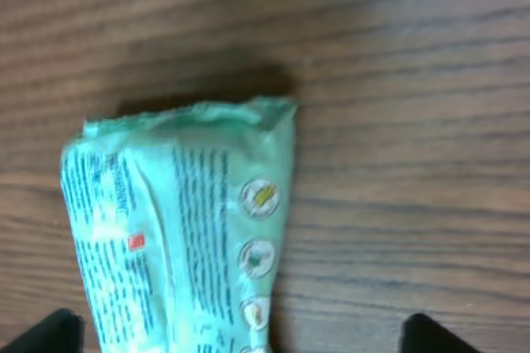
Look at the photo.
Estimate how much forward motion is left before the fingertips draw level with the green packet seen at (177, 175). 2.5 cm.
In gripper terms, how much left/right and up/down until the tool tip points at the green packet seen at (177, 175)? Left 1.8 cm and up 2.6 cm.
